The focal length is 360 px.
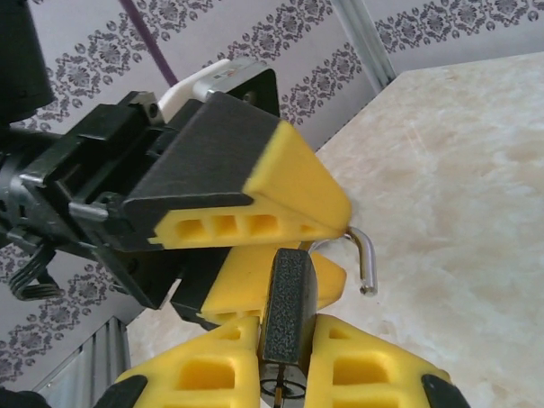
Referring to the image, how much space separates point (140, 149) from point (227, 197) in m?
0.050

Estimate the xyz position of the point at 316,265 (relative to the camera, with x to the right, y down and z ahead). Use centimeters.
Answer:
(2.0, 2.8, 16.0)

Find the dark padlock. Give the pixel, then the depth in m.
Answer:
[288, 285], 0.080 m

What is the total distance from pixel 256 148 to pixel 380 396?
7.5 cm

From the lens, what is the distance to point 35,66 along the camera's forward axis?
6.31 inches

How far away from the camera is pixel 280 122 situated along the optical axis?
0.118 meters

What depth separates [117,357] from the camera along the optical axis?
1.744 ft

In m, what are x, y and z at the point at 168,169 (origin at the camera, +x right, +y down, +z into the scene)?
(-0.031, -0.010, 0.107)

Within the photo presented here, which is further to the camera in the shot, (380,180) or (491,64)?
(491,64)

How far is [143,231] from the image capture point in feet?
0.362

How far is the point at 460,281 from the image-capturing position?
11.87 inches

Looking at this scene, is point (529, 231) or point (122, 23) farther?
point (122, 23)

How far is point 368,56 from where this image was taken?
0.741 meters

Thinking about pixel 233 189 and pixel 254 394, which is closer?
pixel 254 394

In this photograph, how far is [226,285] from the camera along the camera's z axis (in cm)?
16.0

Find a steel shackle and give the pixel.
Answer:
(364, 254)

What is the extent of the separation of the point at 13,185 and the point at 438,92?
58.8cm

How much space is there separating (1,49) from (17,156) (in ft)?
0.144

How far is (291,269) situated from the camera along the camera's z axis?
0.274 feet
